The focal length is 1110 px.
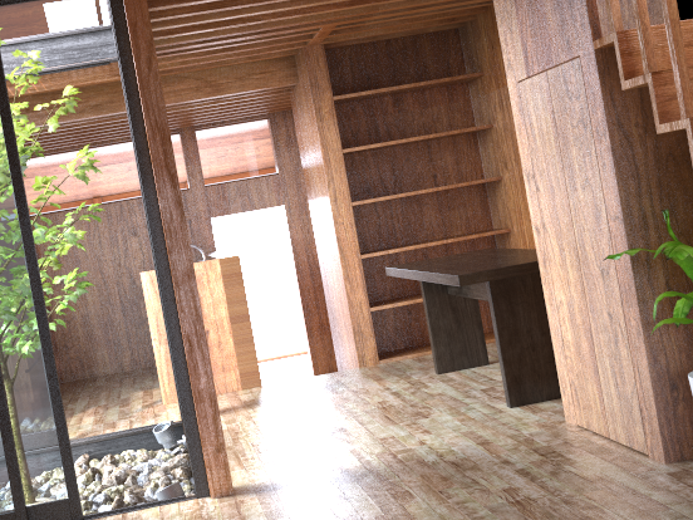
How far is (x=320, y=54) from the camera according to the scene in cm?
781

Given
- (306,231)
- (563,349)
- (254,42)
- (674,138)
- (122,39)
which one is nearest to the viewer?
(674,138)

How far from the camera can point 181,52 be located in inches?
277

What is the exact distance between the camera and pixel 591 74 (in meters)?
4.24

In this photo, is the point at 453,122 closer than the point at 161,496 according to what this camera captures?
No

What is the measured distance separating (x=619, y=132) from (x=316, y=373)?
21.3 feet

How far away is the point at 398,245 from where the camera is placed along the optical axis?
8335 millimetres

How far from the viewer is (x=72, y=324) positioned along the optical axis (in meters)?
9.98

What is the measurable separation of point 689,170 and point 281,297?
8558mm

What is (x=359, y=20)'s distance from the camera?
23.3ft

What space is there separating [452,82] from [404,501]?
4466 mm

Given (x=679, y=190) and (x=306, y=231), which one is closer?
(x=679, y=190)

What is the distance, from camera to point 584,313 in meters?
4.76

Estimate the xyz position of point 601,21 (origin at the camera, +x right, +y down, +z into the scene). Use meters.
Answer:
(1.18, -1.10, 5.23)

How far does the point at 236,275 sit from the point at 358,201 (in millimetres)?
1006

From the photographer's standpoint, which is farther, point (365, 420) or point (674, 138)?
point (365, 420)

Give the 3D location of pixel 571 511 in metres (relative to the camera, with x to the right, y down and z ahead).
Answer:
(0.76, 0.85, 3.86)

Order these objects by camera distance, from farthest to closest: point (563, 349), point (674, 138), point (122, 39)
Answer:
point (563, 349) > point (122, 39) > point (674, 138)

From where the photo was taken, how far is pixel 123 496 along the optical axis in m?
5.64

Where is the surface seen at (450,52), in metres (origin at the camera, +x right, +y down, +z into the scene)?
(0.77, -1.56, 8.38)

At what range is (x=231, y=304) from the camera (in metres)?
7.76

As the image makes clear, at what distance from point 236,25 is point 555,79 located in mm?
2452

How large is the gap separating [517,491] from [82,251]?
6600mm
